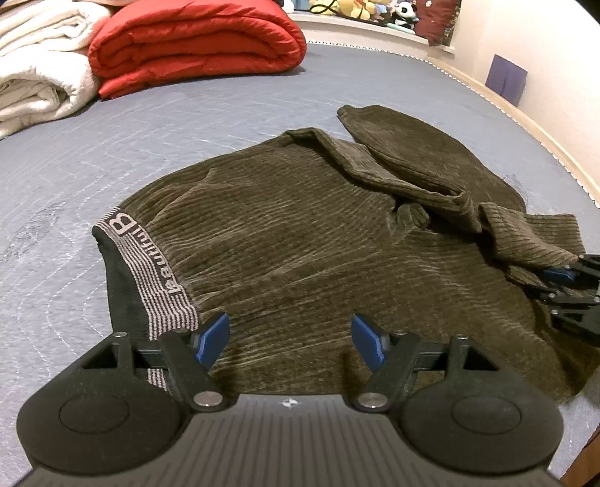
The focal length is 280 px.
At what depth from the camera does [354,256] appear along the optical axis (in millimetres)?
254

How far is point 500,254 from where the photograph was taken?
0.240m

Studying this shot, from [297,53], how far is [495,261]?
657mm

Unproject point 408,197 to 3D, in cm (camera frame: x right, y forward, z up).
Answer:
(12.6, 28.4, 6.2)

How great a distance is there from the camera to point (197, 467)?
3.9cm

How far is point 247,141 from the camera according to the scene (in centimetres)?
39.2

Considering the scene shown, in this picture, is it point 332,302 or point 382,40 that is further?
point 382,40

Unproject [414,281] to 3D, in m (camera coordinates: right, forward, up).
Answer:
(0.114, 0.246, -0.025)

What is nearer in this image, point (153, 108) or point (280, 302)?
point (280, 302)

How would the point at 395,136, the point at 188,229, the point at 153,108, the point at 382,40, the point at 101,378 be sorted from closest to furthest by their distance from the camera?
the point at 101,378 < the point at 188,229 < the point at 395,136 < the point at 153,108 < the point at 382,40

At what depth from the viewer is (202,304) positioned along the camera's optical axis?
205 millimetres

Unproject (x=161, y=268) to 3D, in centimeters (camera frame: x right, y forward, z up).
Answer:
(-11.3, 22.3, -1.2)

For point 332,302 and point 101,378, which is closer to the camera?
point 101,378

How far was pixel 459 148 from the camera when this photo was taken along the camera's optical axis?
38.1 cm

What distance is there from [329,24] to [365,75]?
20.10 inches

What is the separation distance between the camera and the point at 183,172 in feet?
1.042

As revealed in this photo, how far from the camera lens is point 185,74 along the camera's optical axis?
569 mm

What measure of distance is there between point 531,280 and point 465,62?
1.517m

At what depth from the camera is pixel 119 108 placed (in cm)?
49.5

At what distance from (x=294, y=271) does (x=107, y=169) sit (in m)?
0.334

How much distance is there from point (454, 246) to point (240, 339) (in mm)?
242

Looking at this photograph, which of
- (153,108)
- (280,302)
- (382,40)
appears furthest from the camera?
(382,40)

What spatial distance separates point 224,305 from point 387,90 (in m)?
0.705
